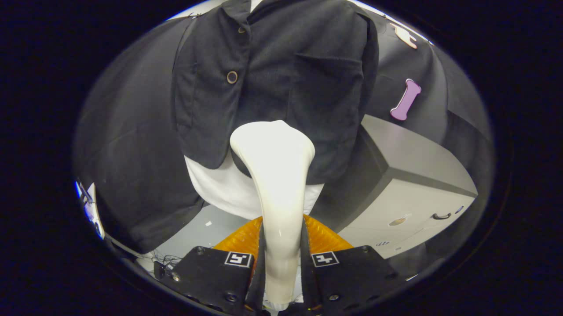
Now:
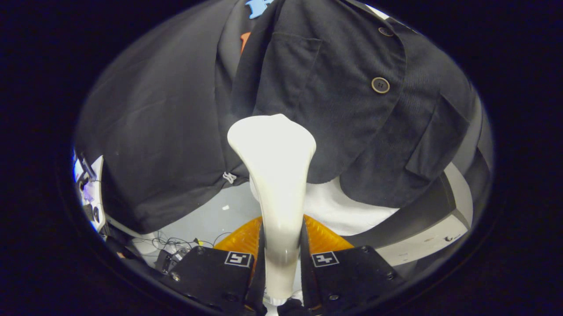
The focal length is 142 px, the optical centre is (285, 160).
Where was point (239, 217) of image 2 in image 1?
[224, 229]
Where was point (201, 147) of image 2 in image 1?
[174, 169]
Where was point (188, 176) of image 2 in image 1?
[169, 197]
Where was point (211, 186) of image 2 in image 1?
[192, 206]
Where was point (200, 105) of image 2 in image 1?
[167, 131]
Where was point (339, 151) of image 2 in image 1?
[218, 140]
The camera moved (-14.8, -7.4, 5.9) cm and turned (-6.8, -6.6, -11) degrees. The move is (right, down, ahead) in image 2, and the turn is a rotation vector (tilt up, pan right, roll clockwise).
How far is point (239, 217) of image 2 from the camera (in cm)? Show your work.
Match in image 1: (224, 229)
Lens distortion: too large to triangulate
Depth ~ 108.0 cm
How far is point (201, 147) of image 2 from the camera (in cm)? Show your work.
Match in image 1: (174, 169)
Lens distortion: too large to triangulate
Depth ~ 85.1 cm
